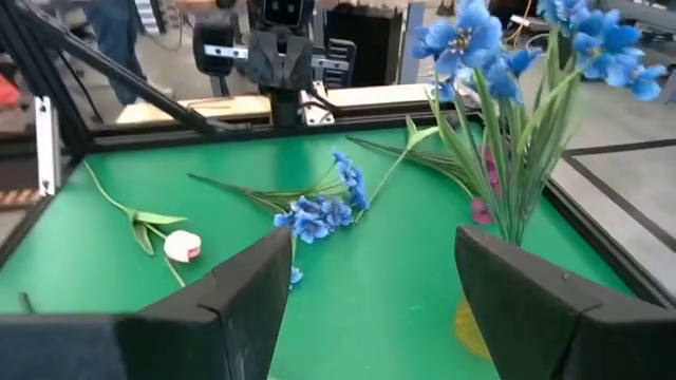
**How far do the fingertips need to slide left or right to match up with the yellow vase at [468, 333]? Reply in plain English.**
Laterally, the yellow vase at [468, 333] lies away from the gripper tips by 11.4 centimetres to the right.

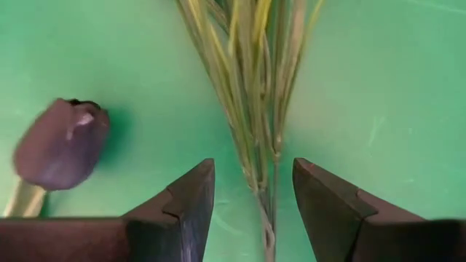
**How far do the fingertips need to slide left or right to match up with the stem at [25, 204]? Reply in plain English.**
Laterally, the stem at [25, 204] lies away from the gripper tips by 12.4 centimetres to the left.

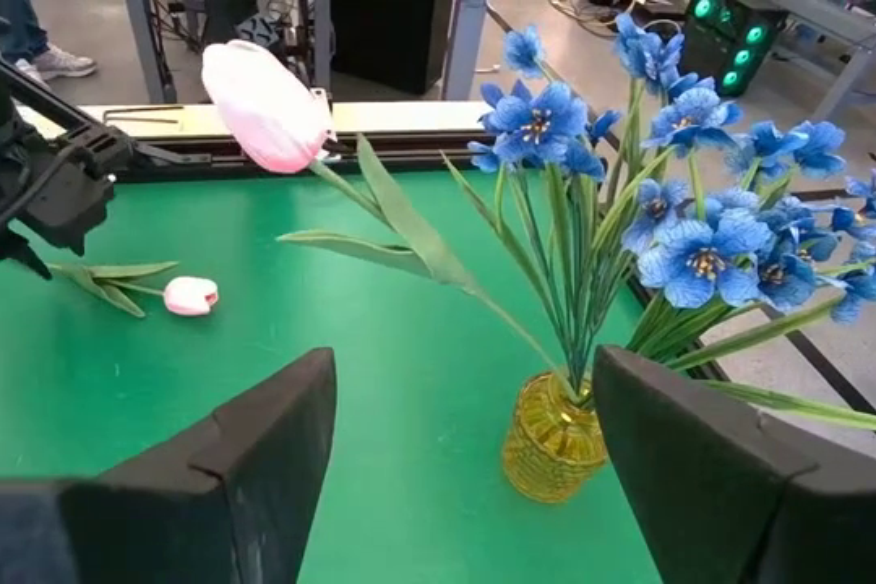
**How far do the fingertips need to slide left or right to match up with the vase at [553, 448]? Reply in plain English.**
Laterally, the vase at [553, 448] lies away from the gripper tips by 8.0 centimetres to the right.

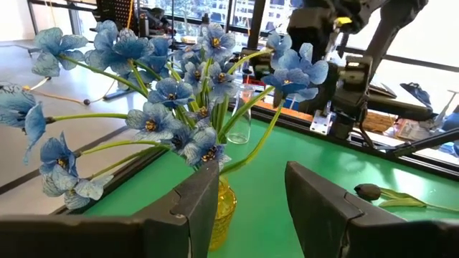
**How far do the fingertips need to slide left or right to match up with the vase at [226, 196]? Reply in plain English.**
Laterally, the vase at [226, 196] lies away from the gripper tips by 1.7 centimetres to the left.

